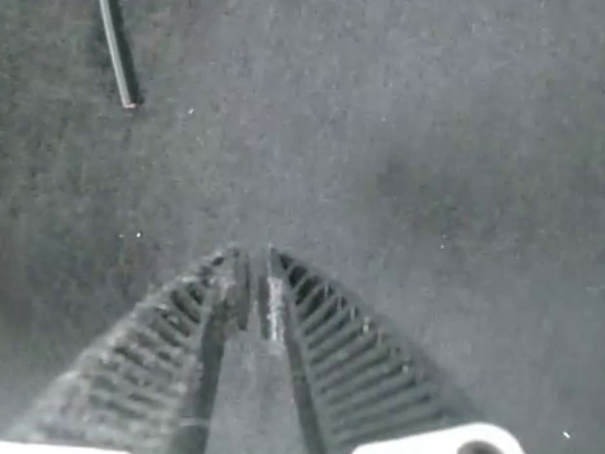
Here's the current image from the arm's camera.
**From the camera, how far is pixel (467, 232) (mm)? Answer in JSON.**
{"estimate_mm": 190}

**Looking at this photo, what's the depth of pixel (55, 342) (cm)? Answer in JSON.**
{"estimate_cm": 18.2}

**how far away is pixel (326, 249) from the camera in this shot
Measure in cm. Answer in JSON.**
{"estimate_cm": 18.6}

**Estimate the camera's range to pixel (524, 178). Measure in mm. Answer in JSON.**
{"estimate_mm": 189}

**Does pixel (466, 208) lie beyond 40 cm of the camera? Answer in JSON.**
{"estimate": false}

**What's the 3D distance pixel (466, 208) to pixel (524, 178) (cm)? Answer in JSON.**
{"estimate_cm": 2.1}

